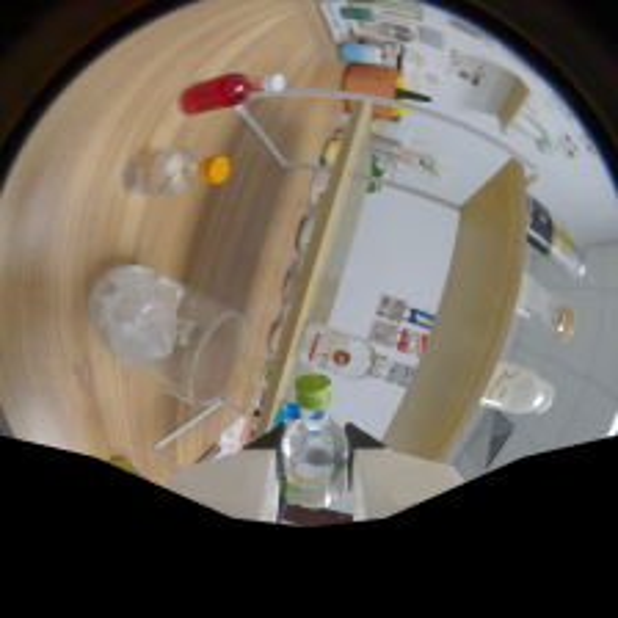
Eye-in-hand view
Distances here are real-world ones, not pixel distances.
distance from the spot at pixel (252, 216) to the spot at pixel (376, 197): 181 centimeters
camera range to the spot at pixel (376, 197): 183 centimeters
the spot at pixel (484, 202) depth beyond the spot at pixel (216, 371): 6 centimeters
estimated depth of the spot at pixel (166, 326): 11 centimeters
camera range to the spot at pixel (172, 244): 22 centimeters
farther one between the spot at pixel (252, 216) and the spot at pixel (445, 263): the spot at pixel (445, 263)
